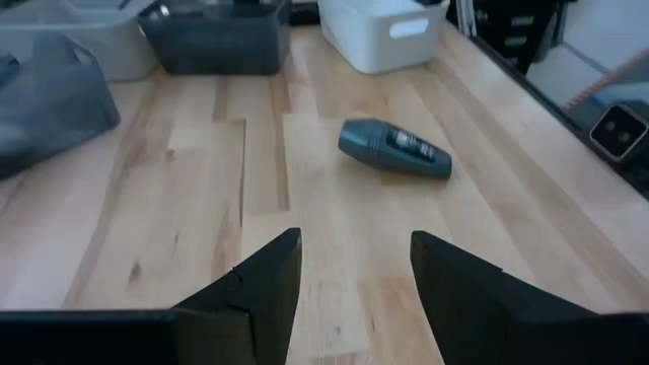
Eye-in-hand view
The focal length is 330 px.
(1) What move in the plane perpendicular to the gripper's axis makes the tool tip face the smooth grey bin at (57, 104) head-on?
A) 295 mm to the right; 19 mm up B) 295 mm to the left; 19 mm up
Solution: B
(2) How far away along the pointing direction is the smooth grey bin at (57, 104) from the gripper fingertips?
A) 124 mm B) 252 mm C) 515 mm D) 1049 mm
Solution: B
